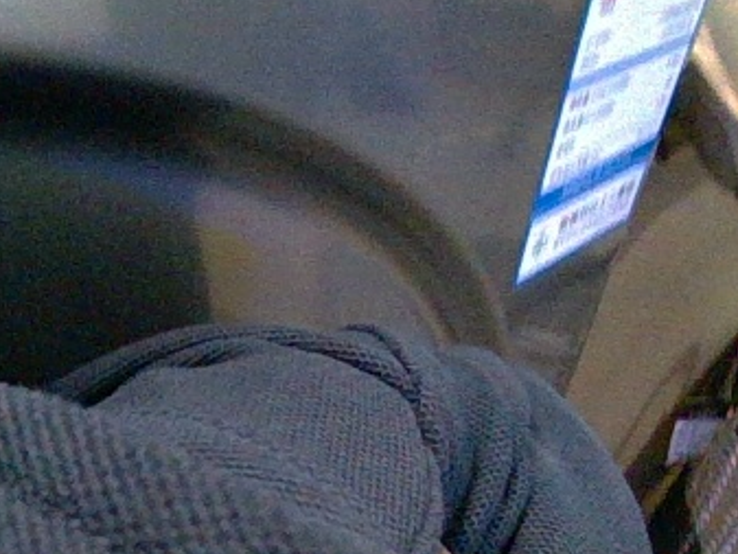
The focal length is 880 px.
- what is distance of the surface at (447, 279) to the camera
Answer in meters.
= 0.233
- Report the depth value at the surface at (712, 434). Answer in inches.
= 23.5
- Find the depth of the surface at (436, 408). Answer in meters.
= 0.097
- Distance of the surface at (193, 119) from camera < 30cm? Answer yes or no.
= Yes.
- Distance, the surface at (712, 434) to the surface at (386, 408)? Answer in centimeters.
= 55.8
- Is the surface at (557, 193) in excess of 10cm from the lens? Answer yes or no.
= Yes.
